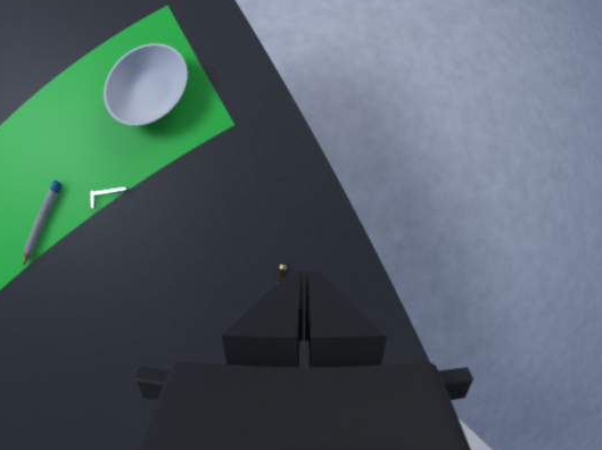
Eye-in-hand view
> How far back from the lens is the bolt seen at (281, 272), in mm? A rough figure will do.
The bolt seen at (281, 272) sits about 370 mm away.
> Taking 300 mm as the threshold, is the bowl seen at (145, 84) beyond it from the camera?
Yes
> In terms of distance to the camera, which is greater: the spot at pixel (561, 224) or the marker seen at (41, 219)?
The spot at pixel (561, 224) lies farther out.
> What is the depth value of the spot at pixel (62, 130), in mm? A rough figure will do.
Depth: 359 mm.
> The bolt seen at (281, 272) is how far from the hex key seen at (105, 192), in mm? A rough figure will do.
Estimated: 231 mm.
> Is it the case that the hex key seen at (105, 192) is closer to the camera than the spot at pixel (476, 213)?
Yes
